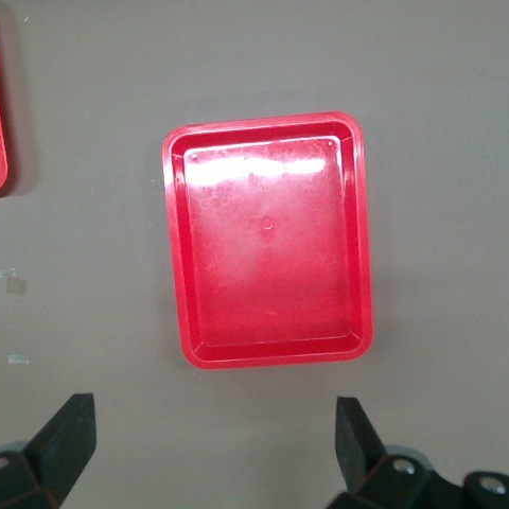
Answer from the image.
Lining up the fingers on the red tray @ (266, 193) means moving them 4.3cm to the right and 9.9cm up.
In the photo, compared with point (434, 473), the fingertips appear higher.
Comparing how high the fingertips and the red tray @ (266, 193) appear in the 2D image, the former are lower.
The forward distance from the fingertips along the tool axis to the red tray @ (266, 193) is 41.9cm.
